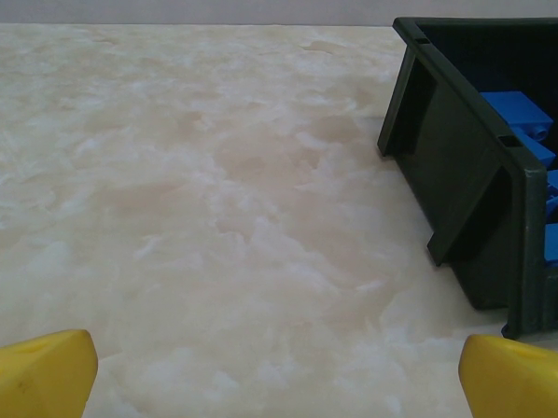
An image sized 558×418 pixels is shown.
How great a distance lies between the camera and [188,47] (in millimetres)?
365

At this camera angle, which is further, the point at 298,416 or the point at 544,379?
the point at 298,416

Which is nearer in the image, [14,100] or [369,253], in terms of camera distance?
[369,253]

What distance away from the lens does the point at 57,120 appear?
0.272m

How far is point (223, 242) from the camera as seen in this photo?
0.200 m

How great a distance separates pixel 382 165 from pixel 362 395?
0.498 ft

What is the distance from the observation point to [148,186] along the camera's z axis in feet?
0.747

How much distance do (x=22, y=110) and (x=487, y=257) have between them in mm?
327

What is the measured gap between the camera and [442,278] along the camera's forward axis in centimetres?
19.1

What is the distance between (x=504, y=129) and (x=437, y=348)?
0.098 metres

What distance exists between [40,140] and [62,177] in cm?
4.9

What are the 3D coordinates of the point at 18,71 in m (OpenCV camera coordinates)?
(-0.229, -0.121, 0.319)

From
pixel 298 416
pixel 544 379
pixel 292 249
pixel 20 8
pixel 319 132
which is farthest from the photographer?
pixel 20 8

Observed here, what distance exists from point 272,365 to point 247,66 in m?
0.272

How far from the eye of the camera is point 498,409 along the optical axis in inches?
3.10

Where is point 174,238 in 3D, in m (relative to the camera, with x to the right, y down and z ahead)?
(-0.058, 0.016, 0.201)

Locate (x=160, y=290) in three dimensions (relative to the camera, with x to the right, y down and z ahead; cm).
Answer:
(-5.8, 4.0, 17.8)

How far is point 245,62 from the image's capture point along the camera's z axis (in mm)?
346

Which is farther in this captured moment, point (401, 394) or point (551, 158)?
point (551, 158)

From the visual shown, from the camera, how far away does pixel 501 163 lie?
0.459ft

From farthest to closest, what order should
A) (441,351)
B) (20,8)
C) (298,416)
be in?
1. (20,8)
2. (441,351)
3. (298,416)

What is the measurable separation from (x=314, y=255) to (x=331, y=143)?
0.332 ft

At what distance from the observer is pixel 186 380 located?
0.150 meters
